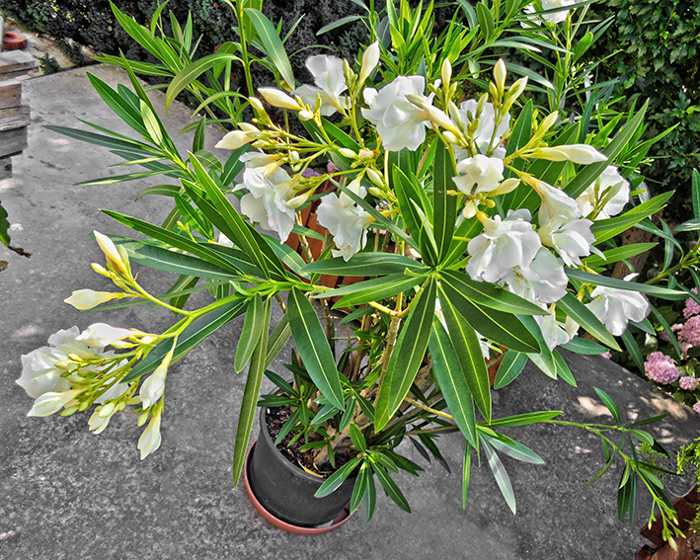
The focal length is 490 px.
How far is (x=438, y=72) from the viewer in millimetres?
1065

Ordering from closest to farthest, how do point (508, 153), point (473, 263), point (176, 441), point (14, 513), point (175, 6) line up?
point (473, 263) < point (508, 153) < point (14, 513) < point (176, 441) < point (175, 6)

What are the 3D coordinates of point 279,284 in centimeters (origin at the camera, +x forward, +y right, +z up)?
(74, -11, -1)

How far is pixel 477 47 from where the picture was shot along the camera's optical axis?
4.09ft

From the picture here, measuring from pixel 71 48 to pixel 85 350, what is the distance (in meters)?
4.25

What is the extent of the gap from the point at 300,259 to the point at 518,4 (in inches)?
32.4

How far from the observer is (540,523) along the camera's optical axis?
1888mm

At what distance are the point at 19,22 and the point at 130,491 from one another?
4139mm

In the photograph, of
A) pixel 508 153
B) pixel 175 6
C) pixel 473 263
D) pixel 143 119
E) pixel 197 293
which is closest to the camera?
pixel 473 263

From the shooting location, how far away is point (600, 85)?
129 centimetres

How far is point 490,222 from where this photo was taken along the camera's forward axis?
0.52 m

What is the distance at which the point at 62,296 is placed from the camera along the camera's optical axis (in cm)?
217

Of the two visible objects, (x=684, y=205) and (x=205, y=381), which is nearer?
(x=205, y=381)

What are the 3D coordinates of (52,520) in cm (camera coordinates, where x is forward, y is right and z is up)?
(154, -94, -76)

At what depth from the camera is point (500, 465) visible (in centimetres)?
122

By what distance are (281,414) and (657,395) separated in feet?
6.72

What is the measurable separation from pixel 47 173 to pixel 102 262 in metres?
0.90

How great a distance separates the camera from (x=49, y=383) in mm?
582

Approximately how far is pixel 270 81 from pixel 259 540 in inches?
111

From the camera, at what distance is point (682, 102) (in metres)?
2.23

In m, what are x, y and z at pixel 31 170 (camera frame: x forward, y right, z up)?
(2.78, -1.81, 0.62)

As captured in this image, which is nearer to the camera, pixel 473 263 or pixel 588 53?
pixel 473 263

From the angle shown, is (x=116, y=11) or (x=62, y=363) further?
(x=116, y=11)
